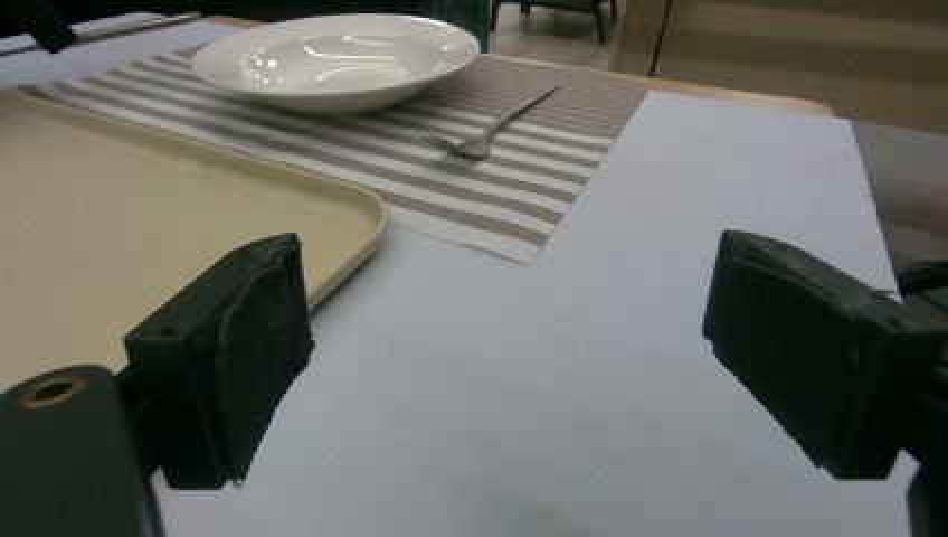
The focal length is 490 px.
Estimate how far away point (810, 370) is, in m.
0.075
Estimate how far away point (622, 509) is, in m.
0.136
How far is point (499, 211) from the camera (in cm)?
25.9
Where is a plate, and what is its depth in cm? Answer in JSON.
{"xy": [338, 54], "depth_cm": 43.4}
